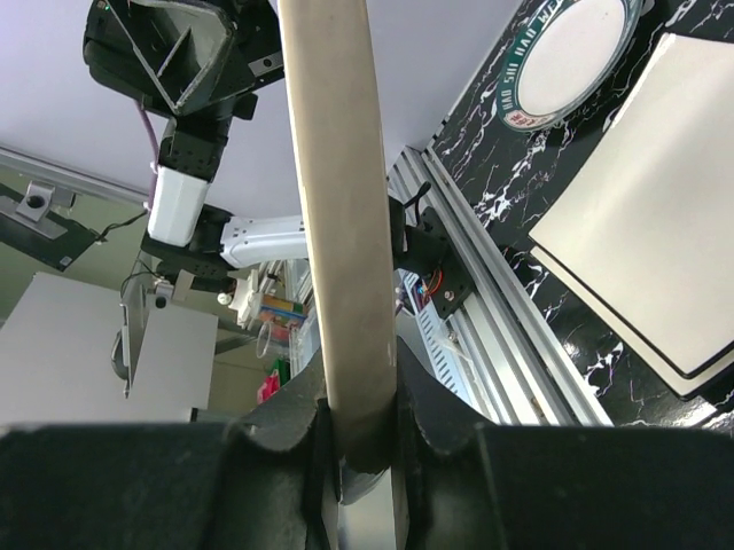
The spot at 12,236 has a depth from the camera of 72.1 cm.
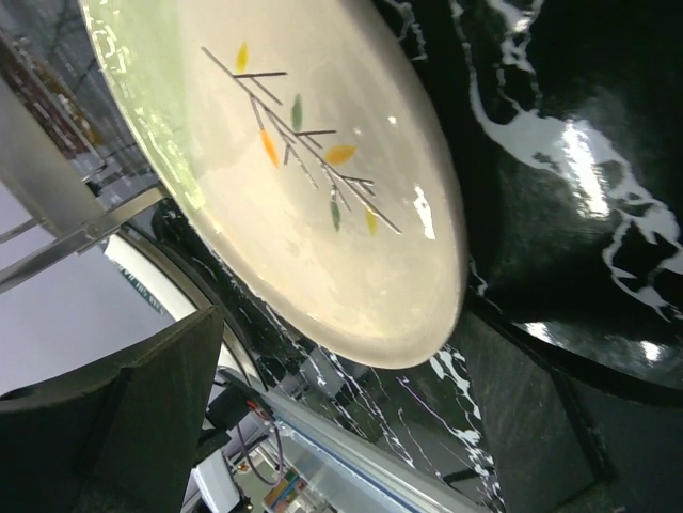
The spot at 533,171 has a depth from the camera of 9.8 cm.
